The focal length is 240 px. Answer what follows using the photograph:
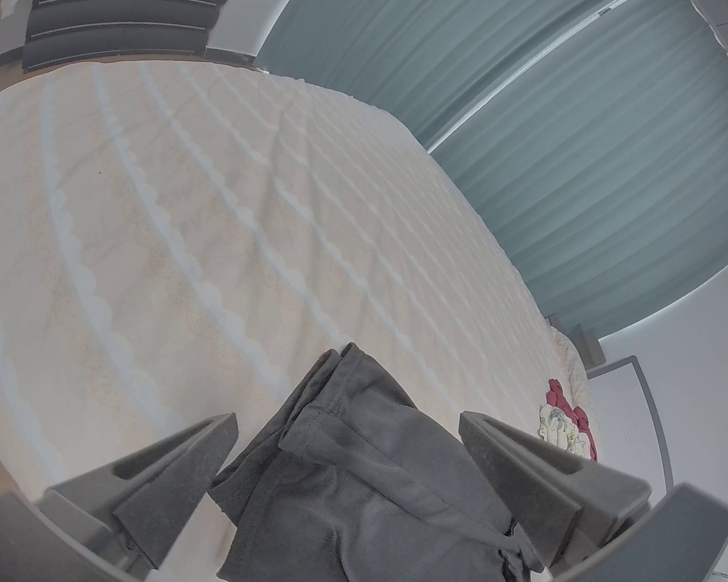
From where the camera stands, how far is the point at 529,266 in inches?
56.68

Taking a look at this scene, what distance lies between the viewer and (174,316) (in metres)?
0.140

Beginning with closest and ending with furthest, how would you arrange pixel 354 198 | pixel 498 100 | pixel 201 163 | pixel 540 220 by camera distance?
pixel 201 163 < pixel 354 198 < pixel 498 100 < pixel 540 220

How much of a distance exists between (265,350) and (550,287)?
1861 millimetres

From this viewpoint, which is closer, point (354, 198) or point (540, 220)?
point (354, 198)

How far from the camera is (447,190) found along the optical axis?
0.920 metres

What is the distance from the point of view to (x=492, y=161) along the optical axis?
4.052ft

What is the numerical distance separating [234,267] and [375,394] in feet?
0.543

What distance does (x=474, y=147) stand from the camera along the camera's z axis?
123.3cm

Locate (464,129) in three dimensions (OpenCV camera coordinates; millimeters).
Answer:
(590, -924, 1201)

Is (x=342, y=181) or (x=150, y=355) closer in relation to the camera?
(x=150, y=355)

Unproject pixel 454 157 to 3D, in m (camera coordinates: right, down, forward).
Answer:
(0.548, -0.795, 1.314)

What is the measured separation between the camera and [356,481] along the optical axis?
0.149 meters

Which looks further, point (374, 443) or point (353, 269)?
point (353, 269)

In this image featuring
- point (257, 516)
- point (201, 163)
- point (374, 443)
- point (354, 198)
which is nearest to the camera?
point (257, 516)

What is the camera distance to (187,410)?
11.9 cm

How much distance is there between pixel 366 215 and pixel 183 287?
0.287 meters

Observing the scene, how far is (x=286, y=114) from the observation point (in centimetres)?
38.4

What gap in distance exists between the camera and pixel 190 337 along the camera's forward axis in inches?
5.57

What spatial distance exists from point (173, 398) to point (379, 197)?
1.419ft

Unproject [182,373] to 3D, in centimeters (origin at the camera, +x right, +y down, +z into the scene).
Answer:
(-11.7, 5.3, 12.8)

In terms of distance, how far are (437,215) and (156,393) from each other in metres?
0.673

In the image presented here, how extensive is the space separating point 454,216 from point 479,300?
34.4 centimetres
